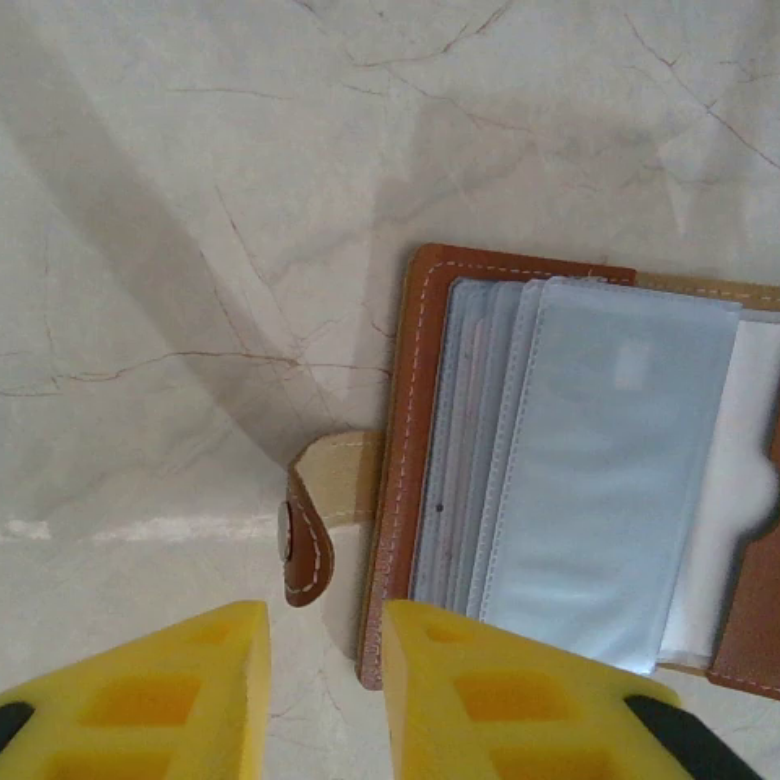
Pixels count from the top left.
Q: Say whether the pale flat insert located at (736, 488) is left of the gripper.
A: No.
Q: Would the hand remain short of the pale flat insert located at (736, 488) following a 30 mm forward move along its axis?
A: Yes.
